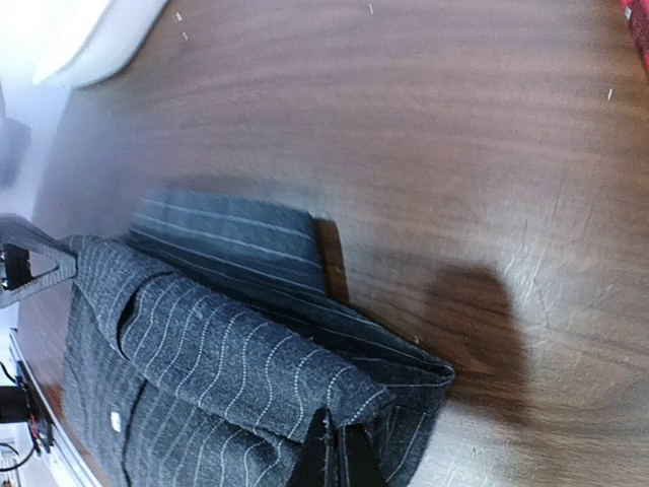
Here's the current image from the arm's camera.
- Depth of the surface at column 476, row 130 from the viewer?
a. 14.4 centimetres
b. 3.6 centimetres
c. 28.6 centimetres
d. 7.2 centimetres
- a.
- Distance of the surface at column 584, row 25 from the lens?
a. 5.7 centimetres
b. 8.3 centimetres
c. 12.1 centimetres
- c.
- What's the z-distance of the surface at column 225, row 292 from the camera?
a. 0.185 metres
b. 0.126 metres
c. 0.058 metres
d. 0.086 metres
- a.
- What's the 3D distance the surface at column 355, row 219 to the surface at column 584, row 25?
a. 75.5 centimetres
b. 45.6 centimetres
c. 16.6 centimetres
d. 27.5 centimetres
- c.
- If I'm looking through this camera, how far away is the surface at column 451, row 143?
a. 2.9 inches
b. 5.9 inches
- b.
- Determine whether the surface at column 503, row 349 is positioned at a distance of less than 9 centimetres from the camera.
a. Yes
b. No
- b.
